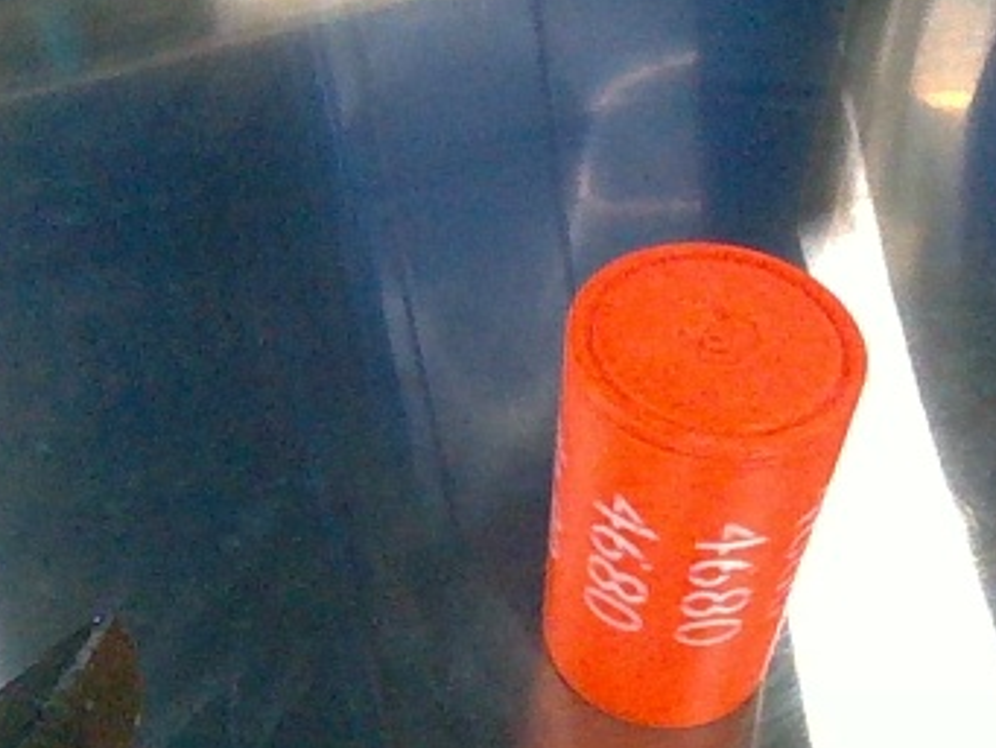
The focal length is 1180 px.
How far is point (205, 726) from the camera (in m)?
0.232
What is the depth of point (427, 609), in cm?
25.5
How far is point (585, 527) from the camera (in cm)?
20.6
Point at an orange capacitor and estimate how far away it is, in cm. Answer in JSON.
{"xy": [711, 360], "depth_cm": 19.5}
